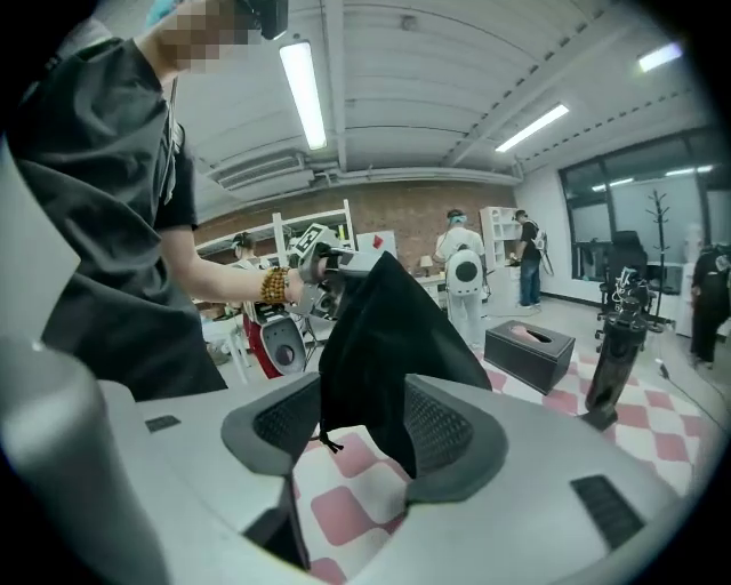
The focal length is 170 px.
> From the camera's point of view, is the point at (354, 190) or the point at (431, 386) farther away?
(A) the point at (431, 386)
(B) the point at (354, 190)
(B)
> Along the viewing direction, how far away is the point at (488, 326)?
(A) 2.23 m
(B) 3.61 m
(A)
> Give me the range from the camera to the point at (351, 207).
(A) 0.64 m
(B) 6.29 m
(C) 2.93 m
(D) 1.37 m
(C)
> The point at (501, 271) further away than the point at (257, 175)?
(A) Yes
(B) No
(A)
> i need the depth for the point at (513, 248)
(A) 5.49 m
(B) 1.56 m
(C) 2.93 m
(C)
